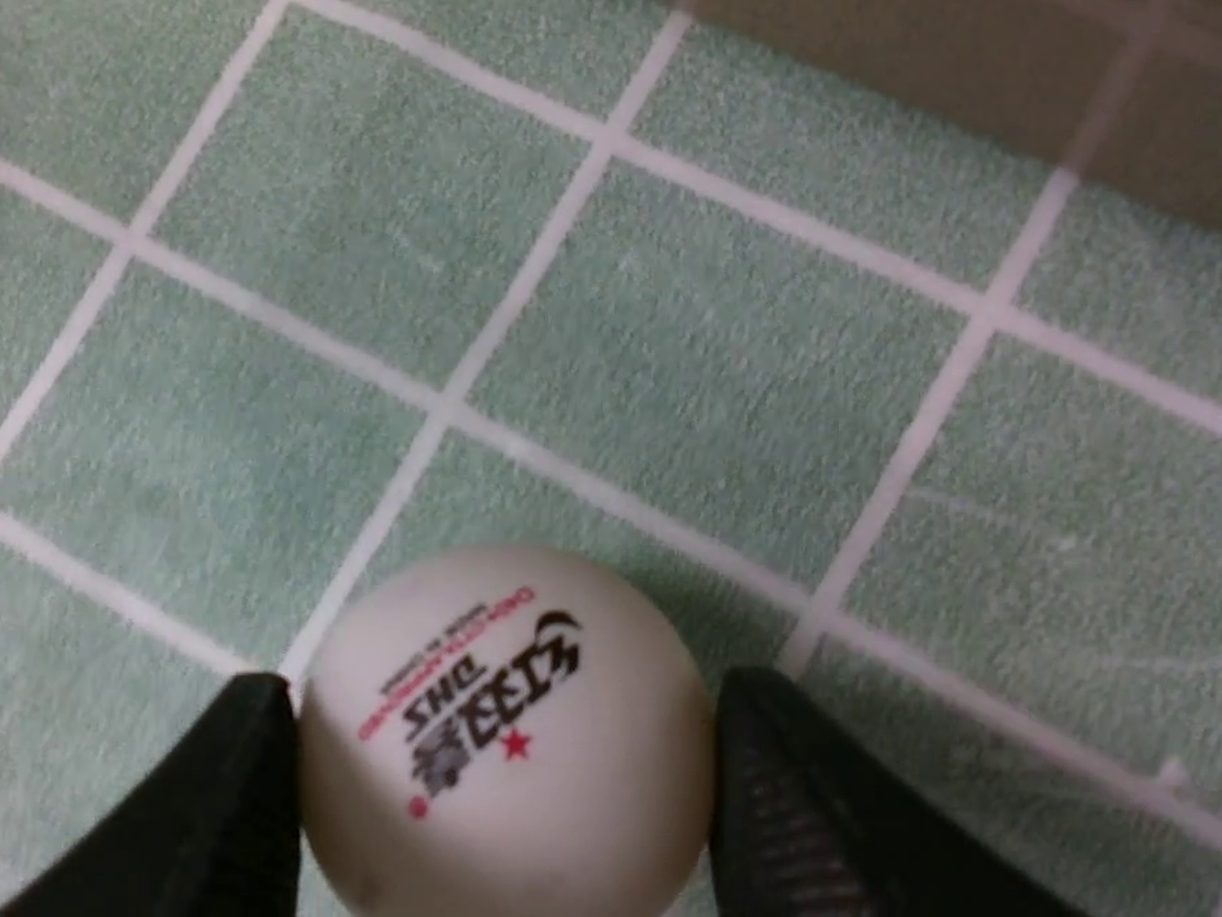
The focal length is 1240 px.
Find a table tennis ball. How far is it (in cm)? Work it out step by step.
Pixel: (505, 706)
Endpoints: (301, 730), (711, 730)
Apparent span = 711 − 301 = 410 px
True span ≈ 3.6 cm
Distance = focal length × true span ÷ apparent span = 1240 × 3.6 ÷ 410 = 10.9 cm
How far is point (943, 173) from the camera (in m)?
0.143
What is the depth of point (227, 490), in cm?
14.9
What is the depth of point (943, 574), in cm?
13.4
